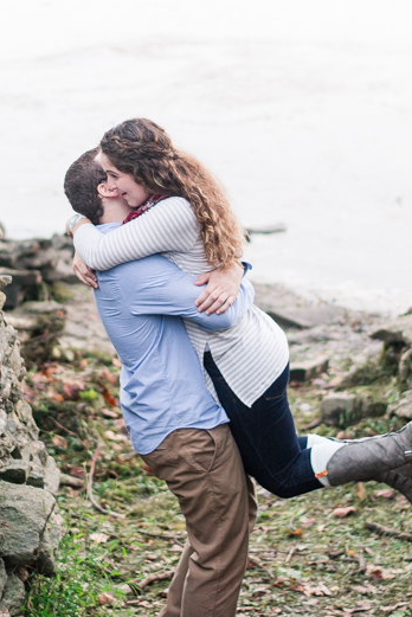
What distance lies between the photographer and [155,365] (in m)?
4.11

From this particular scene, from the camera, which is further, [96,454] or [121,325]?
[96,454]

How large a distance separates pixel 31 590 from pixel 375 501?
244 cm

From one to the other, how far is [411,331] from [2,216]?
4.88 m

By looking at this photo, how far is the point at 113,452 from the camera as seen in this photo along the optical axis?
673 centimetres

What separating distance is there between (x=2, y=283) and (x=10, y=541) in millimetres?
1381

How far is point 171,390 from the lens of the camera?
4097 mm

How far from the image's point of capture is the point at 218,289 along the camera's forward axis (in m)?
4.01

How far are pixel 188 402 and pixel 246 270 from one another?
1.93 feet

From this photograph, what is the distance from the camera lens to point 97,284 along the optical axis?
415cm

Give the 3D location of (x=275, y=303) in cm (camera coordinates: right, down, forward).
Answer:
(53, -4, 907)

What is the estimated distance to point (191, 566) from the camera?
438 centimetres

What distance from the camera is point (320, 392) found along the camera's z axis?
750 cm

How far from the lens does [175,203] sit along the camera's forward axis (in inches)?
157

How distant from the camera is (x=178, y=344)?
412cm

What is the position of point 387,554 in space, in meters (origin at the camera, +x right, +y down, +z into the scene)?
(0.87, 1.17, 5.70)

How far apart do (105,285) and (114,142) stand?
50cm

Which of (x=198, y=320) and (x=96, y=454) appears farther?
(x=96, y=454)

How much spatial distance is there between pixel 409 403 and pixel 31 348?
2.28 m

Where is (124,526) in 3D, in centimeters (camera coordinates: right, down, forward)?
(-41, 110, 602)
